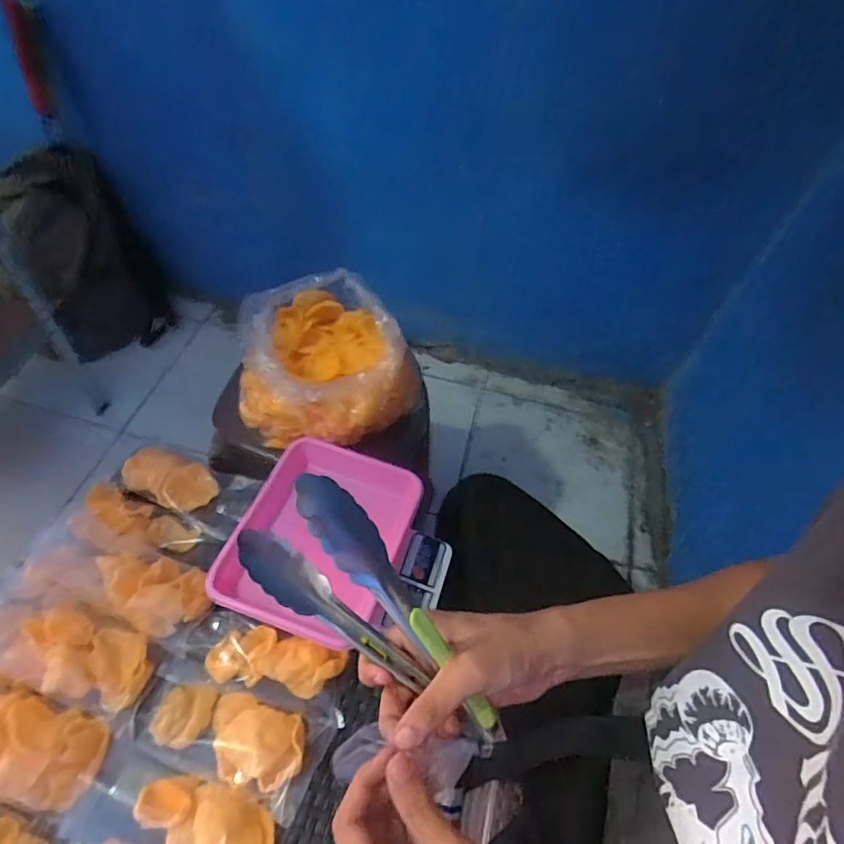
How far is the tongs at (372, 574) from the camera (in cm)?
37.4
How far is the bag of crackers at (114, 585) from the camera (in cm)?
59.9
